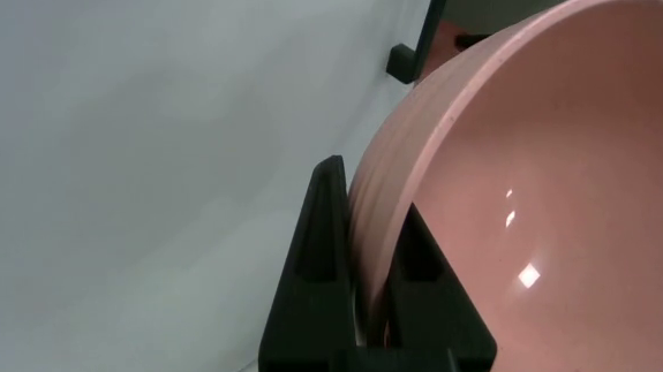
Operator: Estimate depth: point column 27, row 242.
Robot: Around 18 centimeters
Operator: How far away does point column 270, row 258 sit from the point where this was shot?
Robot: Around 37 centimeters
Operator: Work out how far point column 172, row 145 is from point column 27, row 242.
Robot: Around 8 centimeters
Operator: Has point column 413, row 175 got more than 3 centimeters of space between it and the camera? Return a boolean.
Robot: True
